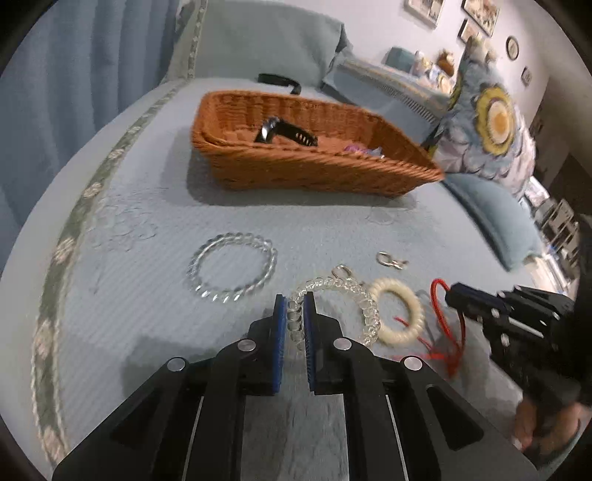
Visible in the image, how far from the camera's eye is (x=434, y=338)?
151mm

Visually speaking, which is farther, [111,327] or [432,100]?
[432,100]

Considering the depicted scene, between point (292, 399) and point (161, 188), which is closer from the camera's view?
point (292, 399)

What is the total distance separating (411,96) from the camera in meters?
0.49

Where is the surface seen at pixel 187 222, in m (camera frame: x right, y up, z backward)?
(-0.090, 0.018, -0.173)

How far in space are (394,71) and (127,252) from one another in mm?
928

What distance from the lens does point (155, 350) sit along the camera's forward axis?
105 millimetres

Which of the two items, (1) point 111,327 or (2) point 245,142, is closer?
(1) point 111,327

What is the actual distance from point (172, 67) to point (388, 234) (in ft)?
3.56

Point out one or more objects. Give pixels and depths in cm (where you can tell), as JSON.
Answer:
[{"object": "wicker basket", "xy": [296, 170], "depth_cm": 19.3}, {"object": "clear spiral bracelet", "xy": [365, 296]}, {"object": "cream spiral bracelet", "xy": [398, 311]}, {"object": "clear bead bracelet", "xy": [233, 266]}, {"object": "black strap", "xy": [279, 80], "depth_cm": 76.7}, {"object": "black watch", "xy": [285, 131], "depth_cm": 23.3}]

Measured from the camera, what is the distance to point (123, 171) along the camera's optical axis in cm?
20.0

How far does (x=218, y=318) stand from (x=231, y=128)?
0.26 meters

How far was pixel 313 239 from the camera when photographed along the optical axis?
191 millimetres

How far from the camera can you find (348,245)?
197 millimetres

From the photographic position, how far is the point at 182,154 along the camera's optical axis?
23.9 cm

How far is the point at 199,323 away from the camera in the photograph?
0.12 meters

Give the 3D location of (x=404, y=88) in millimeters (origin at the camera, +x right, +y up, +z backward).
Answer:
(332, 477, -518)

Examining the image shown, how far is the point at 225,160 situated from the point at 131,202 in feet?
0.34
